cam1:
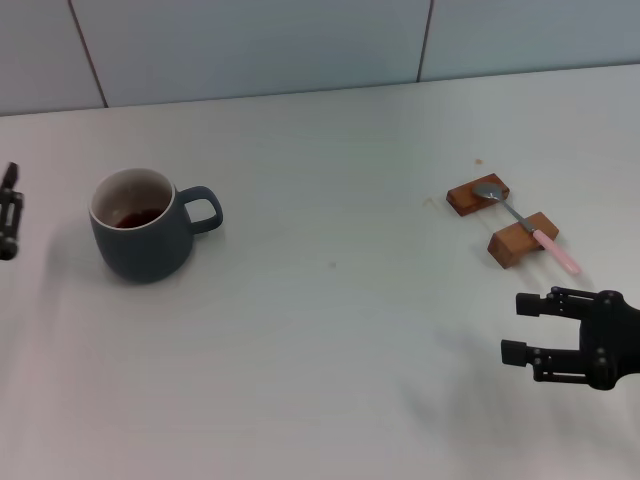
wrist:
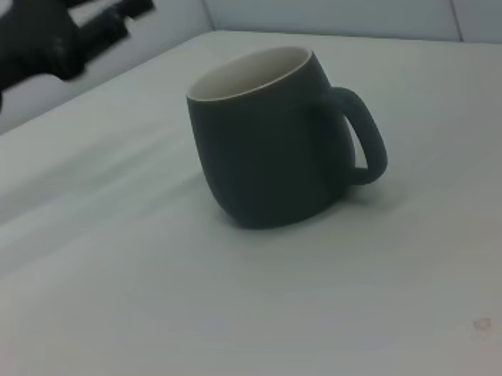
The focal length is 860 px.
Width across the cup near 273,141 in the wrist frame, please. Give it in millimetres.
The real width of the cup near 273,141 in the wrist frame is roughly 110 mm.
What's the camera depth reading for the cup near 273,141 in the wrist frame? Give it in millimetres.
The distance between the lens and the cup near 273,141 in the wrist frame is 501 mm.
